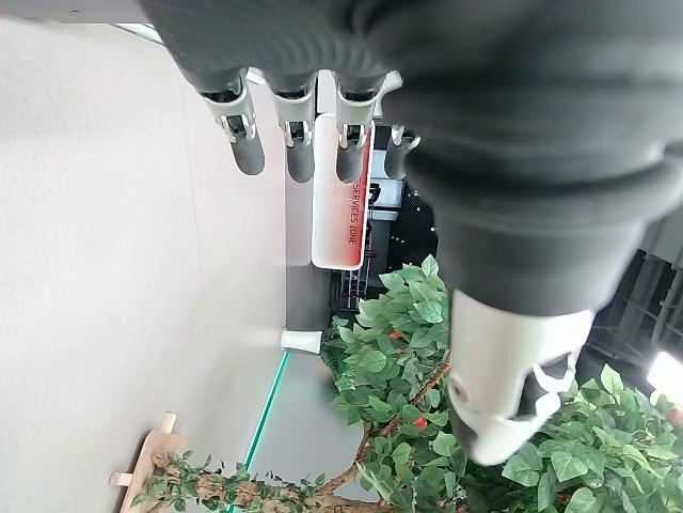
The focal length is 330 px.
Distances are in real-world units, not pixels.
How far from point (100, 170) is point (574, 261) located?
96.7 cm

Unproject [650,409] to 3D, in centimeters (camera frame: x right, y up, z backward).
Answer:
(69.4, -30.0, -77.3)

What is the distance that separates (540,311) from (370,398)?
2.753 feet

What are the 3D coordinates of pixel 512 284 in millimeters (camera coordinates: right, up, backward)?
(33, -1, -68)

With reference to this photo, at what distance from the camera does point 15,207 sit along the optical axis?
0.585 m

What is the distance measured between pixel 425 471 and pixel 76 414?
2.374ft

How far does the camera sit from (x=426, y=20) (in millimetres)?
53

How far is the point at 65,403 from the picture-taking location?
639 millimetres

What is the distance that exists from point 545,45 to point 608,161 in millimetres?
22

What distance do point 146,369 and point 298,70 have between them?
977mm

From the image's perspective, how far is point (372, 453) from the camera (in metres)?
0.866

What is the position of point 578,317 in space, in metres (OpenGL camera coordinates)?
(0.048, -0.008, -0.070)

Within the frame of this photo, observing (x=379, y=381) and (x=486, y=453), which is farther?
(x=379, y=381)

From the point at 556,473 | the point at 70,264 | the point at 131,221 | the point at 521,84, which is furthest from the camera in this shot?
the point at 131,221

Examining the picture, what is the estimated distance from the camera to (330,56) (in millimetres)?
75

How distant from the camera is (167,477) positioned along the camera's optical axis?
2.711 ft

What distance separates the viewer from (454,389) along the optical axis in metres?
0.093

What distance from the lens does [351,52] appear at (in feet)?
0.238

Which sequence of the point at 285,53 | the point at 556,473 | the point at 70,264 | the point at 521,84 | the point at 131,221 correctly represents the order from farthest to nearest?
the point at 131,221, the point at 70,264, the point at 556,473, the point at 285,53, the point at 521,84

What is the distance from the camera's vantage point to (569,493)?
0.589 meters

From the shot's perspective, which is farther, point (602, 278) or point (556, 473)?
point (556, 473)

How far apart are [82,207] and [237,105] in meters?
0.785

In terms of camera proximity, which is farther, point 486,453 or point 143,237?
point 143,237
